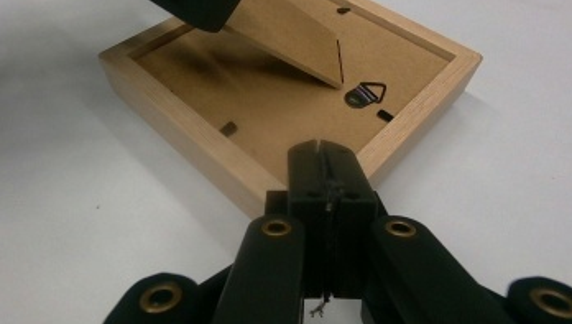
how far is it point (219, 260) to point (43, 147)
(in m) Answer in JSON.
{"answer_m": 0.098}
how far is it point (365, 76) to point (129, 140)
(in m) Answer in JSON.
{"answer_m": 0.110}
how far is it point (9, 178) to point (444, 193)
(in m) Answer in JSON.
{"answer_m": 0.184}
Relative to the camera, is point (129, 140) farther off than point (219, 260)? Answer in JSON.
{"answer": true}
